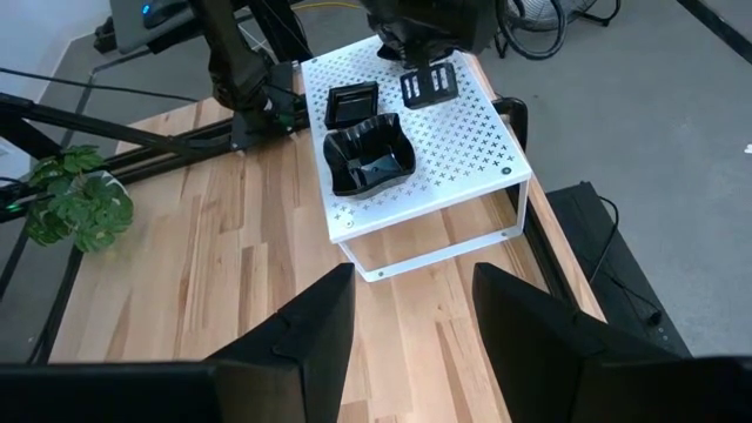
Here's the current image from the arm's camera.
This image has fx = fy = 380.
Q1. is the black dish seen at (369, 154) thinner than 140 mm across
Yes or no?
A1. yes

